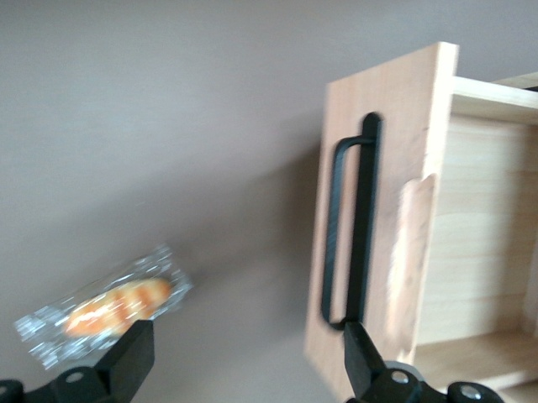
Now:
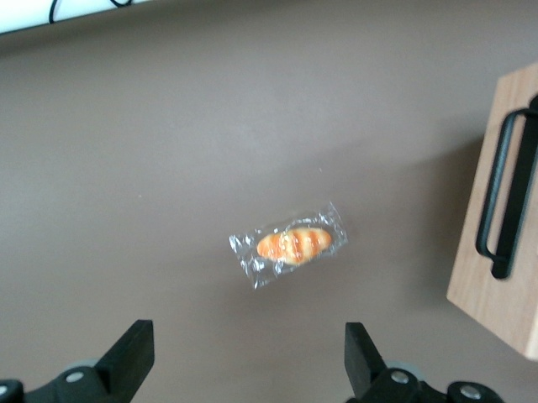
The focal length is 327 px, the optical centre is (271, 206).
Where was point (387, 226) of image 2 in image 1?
[237, 255]
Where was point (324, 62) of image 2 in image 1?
[118, 58]
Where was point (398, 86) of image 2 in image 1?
[223, 85]
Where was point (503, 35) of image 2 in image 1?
[331, 22]
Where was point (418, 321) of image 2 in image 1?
[287, 347]
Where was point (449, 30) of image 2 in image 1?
[273, 14]
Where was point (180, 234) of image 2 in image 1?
out of view
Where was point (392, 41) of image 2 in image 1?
[207, 27]
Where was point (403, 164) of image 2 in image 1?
[244, 181]
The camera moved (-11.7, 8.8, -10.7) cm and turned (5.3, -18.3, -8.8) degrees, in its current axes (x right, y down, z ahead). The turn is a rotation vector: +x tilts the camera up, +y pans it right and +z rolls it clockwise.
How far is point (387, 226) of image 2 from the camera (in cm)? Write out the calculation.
Match in image 1: (237, 255)
Lens distortion: small
With the camera's turn undone = (237, 255) rotated by (-5.3, 18.3, 8.8) degrees = (333, 290)
Disparity in y = 290 - 226 = 64 px
Pixels from centre = 290 - 206 = 84 px
Depth = (focal length × move down - pixels from centre × move ahead) / disparity = (327 × 8.8 - 84 × (-10.7)) / 64 = (2877.6 - (-898.8)) / 64 = 3776.4 / 64 = 59.0 cm
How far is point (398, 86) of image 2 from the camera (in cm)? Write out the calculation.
Match in image 1: (223, 85)
Lens distortion: small
With the camera's turn undone = (223, 85) rotated by (-5.3, 18.3, 8.8) degrees = (345, 119)
Disparity in x = 345 - 398 = -53 px
Pixels from centre = 345 - 271 = 74 px
Depth = (focal length × move right - pixels from centre × move ahead) / disparity = (327 × (-11.7) - 74 × (-10.7)) / (-53) = (-3825.9 - (-791.8)) / (-53) = -3034.1 / (-53) = 57.2 cm
